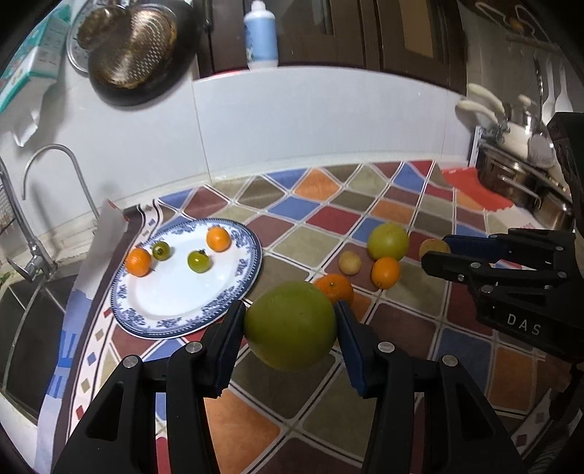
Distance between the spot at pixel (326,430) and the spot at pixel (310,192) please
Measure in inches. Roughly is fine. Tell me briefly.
Approximately 15 inches.
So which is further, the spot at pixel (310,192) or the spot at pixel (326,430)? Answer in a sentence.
I think the spot at pixel (310,192).
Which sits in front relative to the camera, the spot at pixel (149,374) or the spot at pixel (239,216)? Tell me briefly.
Closer: the spot at pixel (149,374)
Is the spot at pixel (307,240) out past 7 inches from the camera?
Yes.
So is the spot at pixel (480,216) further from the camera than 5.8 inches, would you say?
Yes.
